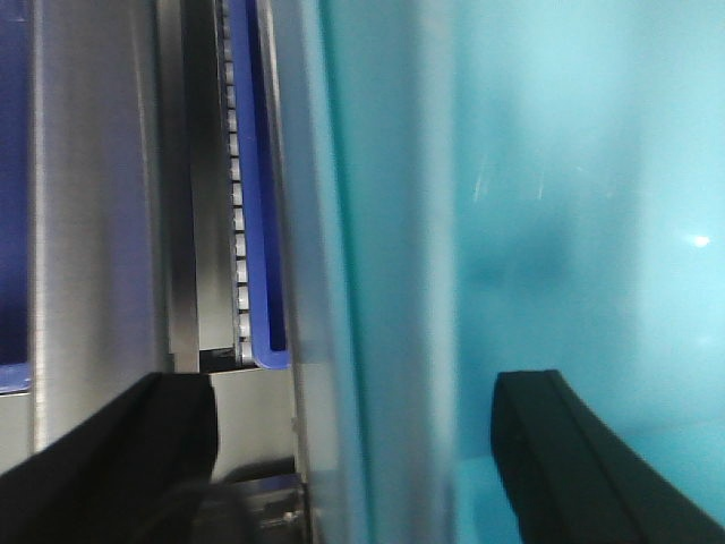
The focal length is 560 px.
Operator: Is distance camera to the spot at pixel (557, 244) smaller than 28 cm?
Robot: yes
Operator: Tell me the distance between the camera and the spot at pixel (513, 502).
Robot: Close to 10 cm.
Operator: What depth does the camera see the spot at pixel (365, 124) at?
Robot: Approximately 9 cm.
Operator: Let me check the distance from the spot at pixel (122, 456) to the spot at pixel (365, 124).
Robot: Looks like 7 cm.
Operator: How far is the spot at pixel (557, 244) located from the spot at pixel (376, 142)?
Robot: Around 13 cm.
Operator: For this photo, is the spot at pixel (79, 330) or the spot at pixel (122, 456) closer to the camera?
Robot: The spot at pixel (122, 456).
